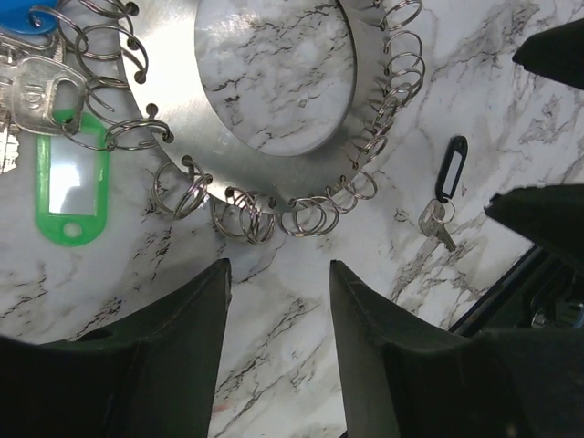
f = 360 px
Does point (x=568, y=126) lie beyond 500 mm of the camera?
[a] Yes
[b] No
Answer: [b]
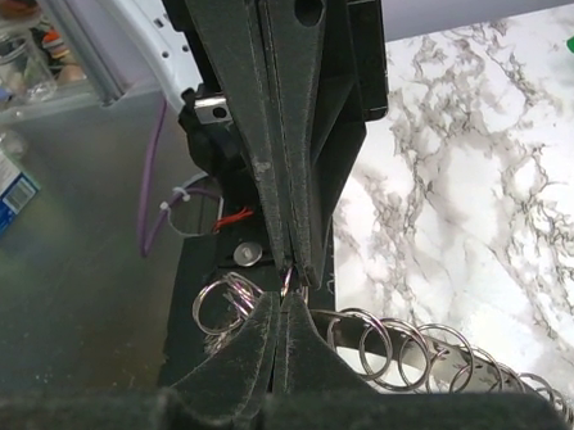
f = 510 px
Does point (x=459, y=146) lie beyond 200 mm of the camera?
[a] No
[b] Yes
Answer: [b]
